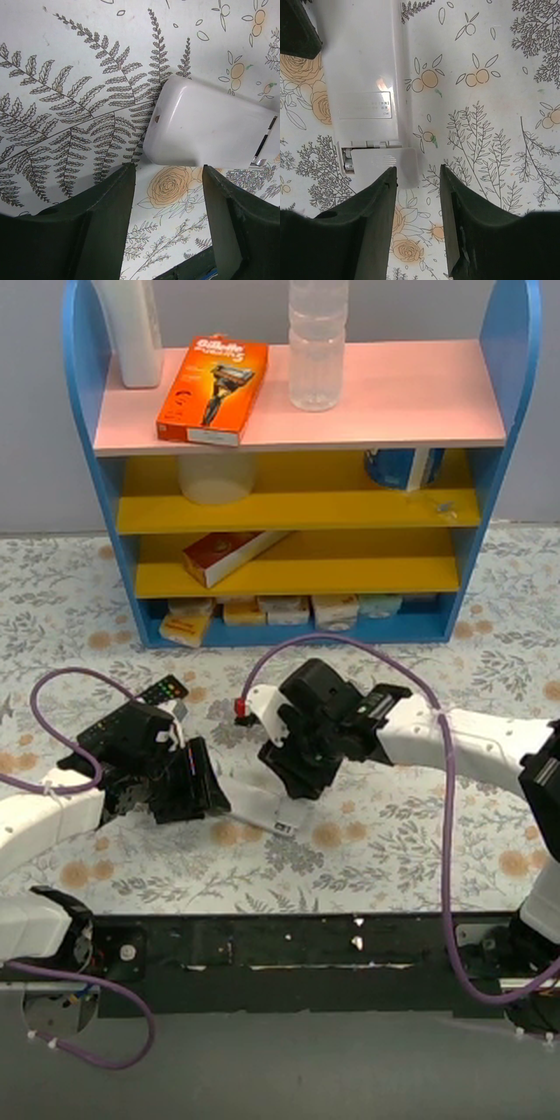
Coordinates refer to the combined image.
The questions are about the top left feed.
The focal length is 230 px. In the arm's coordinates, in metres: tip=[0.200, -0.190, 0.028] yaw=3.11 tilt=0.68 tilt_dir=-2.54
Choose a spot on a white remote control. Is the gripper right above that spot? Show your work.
White remote control: pixel (221, 131)
Going straight down, the gripper lands at: (157, 159)
Offset right in the picture ≈ 0.038 m
Offset up in the picture ≈ 0.020 m
Picture right, in the arm's axes = (cos(yaw), sin(yaw)) = (cos(3.11), sin(3.11)) = (-1.000, 0.032)
Picture up, in the arm's axes = (-sin(yaw), cos(yaw)) = (-0.032, -1.000)
Move = offset right × picture right + offset up × picture up = 0.038 × (-1.000, 0.032) + 0.020 × (-0.032, -1.000) = (-0.039, -0.019) m
Goal = tip + move = (0.200, -0.190) + (-0.039, -0.019) = (0.161, -0.209) m
Distance to move = √((-0.039)² + (-0.019)²) = 0.043 m
Lined up (within 0.02 m)? 0.043 ≥ 0.02, so no
